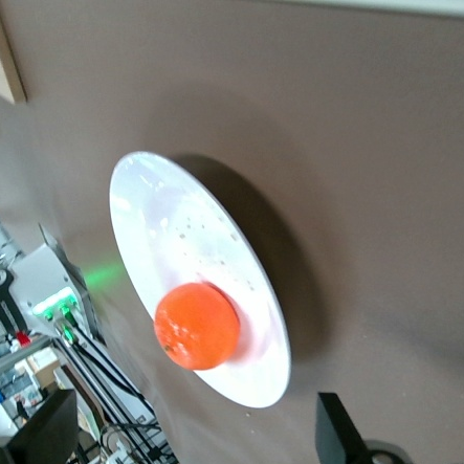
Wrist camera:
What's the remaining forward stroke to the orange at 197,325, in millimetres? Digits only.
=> 144
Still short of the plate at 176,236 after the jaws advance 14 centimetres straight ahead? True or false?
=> True.
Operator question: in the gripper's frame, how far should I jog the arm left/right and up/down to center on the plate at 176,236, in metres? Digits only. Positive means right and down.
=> [-0.030, -0.053]
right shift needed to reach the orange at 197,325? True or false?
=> False.
